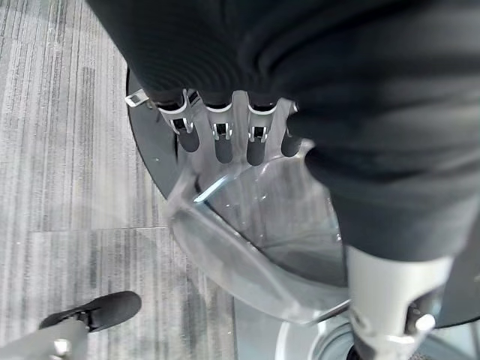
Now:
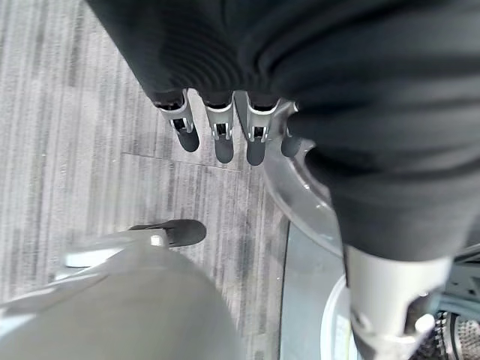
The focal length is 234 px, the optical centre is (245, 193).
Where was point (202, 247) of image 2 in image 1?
[138, 320]
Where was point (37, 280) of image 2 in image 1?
out of view
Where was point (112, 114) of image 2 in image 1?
[14, 191]
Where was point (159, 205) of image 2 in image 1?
[79, 283]
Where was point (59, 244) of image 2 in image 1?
out of view
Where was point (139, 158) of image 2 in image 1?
[50, 235]
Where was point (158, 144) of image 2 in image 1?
[74, 215]
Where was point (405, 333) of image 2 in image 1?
on the gripper
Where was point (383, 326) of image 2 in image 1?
on the gripper
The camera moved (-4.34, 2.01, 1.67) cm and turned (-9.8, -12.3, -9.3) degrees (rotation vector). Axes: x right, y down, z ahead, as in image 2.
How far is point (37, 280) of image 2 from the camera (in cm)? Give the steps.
Match in image 1: out of view, so can't triangulate
Depth by eye ≈ 48.4 cm
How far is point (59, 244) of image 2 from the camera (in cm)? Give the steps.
Match in image 1: out of view, so can't triangulate
Depth by eye ≈ 49.7 cm
